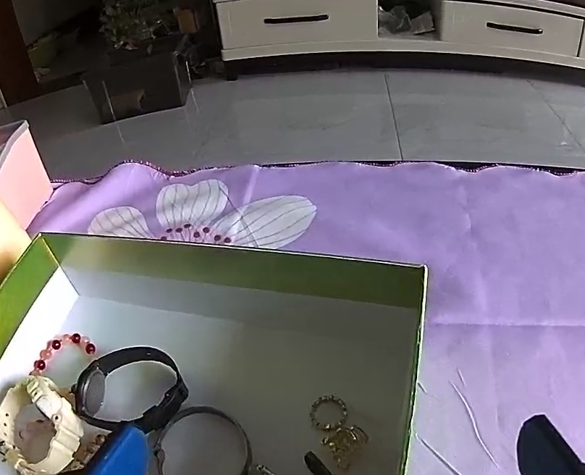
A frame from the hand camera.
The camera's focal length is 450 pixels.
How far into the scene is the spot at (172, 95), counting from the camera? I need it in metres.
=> The depth is 1.611 m.
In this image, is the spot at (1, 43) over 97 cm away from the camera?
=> Yep
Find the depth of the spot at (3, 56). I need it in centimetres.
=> Around 203.7 cm.
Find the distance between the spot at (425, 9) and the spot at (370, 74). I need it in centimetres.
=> Looks like 36.1 cm.
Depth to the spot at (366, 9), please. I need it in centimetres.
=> 149.4 cm, roughly.
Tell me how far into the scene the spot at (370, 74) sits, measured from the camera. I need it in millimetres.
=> That's 1675 mm.
